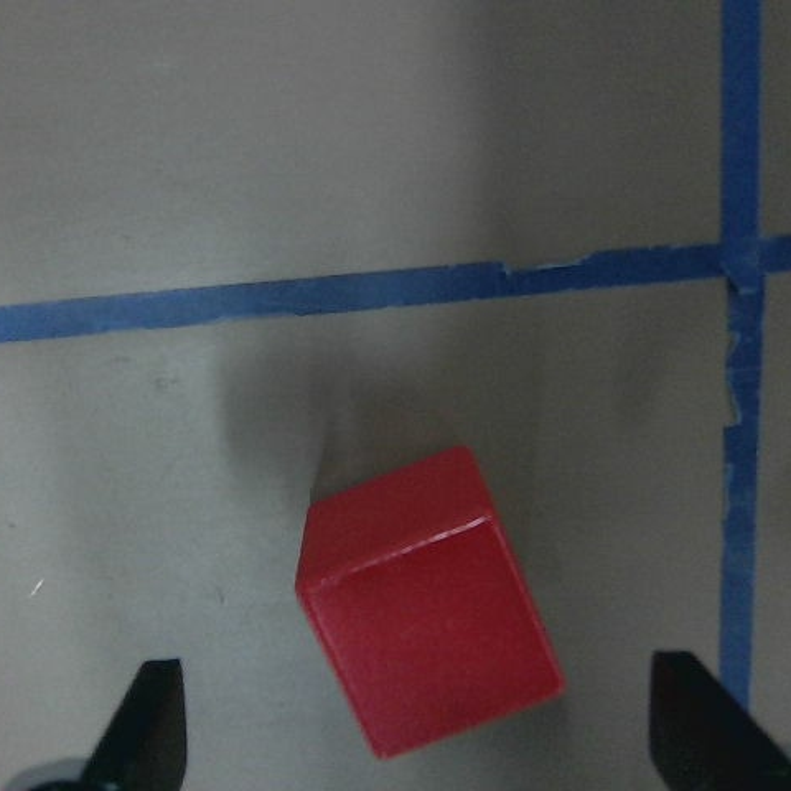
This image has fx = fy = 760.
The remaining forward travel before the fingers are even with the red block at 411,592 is 0.8 centimetres.
